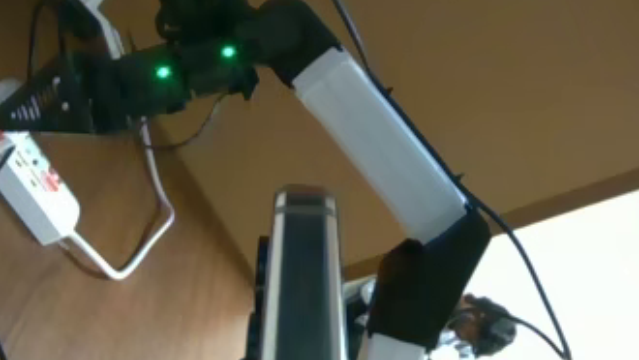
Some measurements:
The surface at (x=531, y=24) sits 34 in from the camera.
The real-world distance between the surface at (x=229, y=194) and the surface at (x=576, y=84) is approximately 22 in.
The 3D distance between the surface at (x=397, y=84) and the surface at (x=355, y=182) comes to 7 in.
The distance from the camera to the surface at (x=192, y=142) comes out to 39 in.
